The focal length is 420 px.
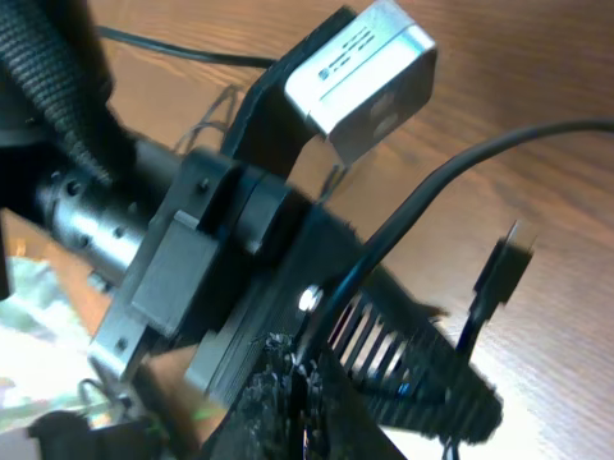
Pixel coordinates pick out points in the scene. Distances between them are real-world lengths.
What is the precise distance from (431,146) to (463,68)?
0.065 meters

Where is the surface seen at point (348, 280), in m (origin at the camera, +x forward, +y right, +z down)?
(0.099, 0.010, 0.012)

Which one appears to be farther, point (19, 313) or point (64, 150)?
point (19, 313)

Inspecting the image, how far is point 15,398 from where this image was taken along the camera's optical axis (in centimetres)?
97.2

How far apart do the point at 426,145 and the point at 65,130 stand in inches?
11.16

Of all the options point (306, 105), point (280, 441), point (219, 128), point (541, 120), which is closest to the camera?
point (280, 441)

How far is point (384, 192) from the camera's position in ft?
1.188

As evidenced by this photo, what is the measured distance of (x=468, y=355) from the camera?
0.123 m

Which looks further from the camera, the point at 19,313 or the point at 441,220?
the point at 19,313

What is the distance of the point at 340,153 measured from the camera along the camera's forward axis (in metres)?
0.141

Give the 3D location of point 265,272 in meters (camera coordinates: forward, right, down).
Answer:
(0.115, -0.012, 0.012)

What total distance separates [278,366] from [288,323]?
32 mm

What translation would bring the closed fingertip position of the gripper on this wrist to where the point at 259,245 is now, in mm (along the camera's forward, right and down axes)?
(9, -7, -30)

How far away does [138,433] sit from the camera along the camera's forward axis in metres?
0.459

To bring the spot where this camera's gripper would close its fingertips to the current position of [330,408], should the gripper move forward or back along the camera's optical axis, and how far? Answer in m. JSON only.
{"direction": "back", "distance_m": 0.027}

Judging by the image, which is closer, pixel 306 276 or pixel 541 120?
pixel 306 276

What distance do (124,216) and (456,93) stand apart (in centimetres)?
28.9

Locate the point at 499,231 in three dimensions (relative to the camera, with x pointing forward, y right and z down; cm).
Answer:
(29.9, 13.6, 0.1)

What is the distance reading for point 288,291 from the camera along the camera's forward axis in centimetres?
11.5

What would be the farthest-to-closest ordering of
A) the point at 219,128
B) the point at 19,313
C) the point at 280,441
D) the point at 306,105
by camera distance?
the point at 19,313 > the point at 219,128 > the point at 306,105 > the point at 280,441

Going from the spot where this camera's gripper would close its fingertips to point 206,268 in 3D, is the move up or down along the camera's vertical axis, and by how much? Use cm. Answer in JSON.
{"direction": "up", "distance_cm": 2.5}

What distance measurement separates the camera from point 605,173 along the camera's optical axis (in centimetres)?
26.5

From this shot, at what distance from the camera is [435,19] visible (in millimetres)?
354

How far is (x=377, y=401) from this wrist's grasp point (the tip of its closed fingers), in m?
0.042

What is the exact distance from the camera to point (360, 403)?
72 mm

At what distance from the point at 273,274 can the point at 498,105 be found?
10.62 inches
